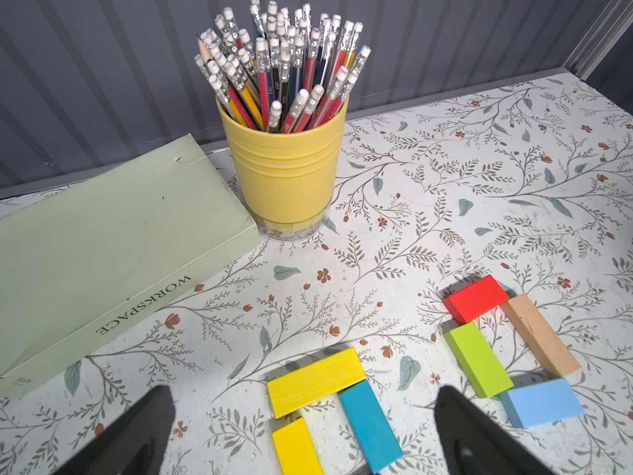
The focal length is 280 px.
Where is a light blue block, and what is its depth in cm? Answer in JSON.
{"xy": [545, 402], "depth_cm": 24.7}
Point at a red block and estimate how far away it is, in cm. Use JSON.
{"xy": [485, 294], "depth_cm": 29.8}
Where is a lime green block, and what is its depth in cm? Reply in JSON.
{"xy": [482, 366], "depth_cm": 26.2}
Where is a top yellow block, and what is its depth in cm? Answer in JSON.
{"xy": [334, 373], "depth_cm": 26.0}
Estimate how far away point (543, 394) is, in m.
0.25
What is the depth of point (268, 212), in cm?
29.6
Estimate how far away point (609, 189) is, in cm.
39.2
